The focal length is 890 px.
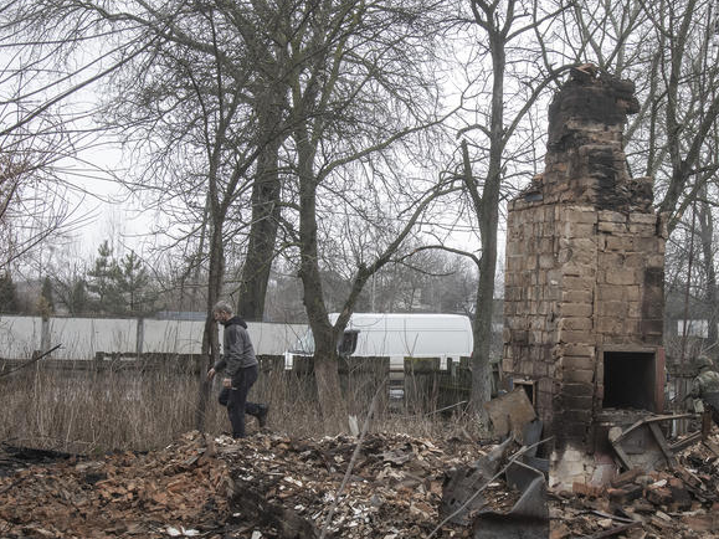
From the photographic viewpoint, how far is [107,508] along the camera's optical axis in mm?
7862

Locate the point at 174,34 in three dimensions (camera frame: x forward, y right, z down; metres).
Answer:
(11.05, -2.22, -2.84)

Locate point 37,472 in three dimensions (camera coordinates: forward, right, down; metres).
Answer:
(8.41, -2.97, 1.88)

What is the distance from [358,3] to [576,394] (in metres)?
7.49

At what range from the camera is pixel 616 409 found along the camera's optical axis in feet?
25.1

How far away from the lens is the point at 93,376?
425 inches

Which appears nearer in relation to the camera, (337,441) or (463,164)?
(337,441)

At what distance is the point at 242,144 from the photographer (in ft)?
38.3

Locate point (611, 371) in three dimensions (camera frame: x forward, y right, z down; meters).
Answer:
(8.20, 2.36, 0.96)

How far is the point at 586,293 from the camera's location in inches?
291

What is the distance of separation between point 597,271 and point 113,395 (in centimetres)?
590

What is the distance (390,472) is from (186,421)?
373 cm

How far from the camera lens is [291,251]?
14.7 meters

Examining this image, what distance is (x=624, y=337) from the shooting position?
24.8 feet

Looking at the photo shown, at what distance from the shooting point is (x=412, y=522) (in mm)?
6568

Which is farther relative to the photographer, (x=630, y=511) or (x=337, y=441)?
(x=337, y=441)

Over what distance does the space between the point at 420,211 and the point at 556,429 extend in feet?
25.9

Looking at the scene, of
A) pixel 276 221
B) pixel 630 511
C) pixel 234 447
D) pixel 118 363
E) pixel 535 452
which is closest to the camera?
pixel 630 511

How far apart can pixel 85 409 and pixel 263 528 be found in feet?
12.3

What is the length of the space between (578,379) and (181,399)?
17.6ft

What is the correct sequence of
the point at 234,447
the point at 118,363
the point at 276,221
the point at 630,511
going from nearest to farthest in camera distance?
the point at 630,511, the point at 234,447, the point at 118,363, the point at 276,221

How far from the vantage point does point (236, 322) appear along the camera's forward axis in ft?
33.7

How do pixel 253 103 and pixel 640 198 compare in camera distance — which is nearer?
pixel 640 198
